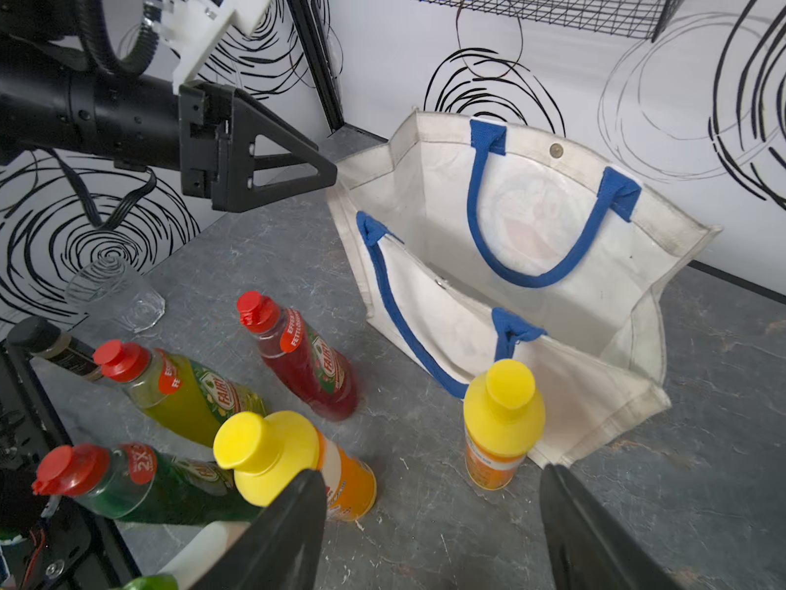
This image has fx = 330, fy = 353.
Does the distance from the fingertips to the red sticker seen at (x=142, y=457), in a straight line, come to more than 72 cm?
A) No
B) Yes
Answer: A
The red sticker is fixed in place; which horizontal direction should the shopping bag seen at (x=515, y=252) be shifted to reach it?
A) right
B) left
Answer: B
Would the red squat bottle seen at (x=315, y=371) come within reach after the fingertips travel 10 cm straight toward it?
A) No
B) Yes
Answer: A
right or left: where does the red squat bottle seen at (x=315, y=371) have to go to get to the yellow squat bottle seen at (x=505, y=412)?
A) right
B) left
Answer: A
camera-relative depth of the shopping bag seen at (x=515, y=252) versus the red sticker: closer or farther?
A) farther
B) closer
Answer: A
